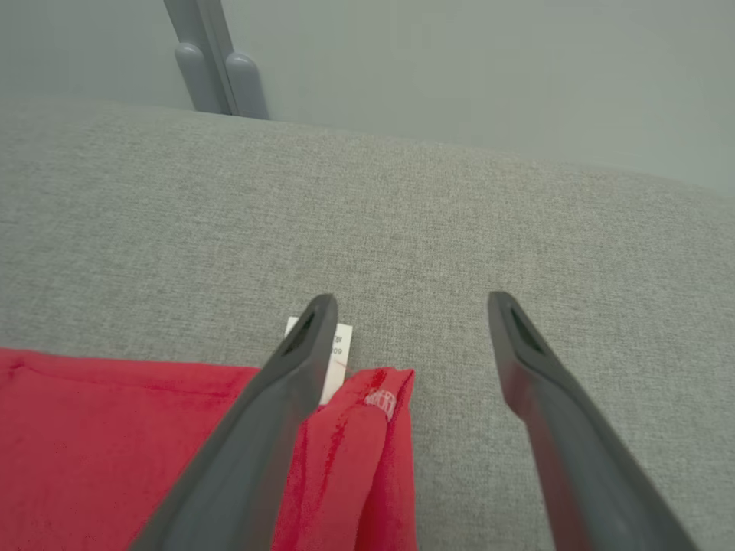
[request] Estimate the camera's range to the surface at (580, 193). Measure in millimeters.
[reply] 235
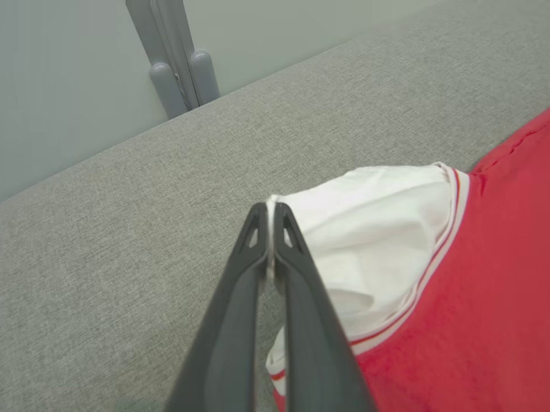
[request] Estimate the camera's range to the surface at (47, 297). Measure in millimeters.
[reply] 152
